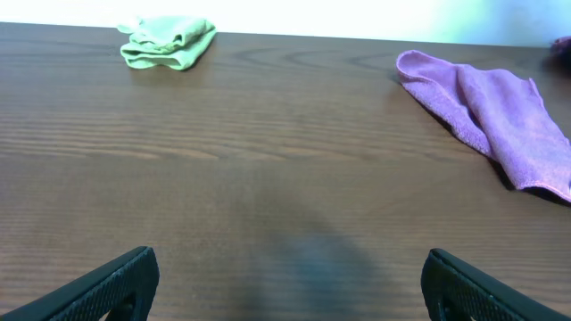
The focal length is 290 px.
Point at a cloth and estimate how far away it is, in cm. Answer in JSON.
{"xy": [169, 39], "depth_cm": 42.8}
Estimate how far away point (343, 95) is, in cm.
42.7
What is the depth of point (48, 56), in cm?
45.3
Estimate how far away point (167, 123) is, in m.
0.355
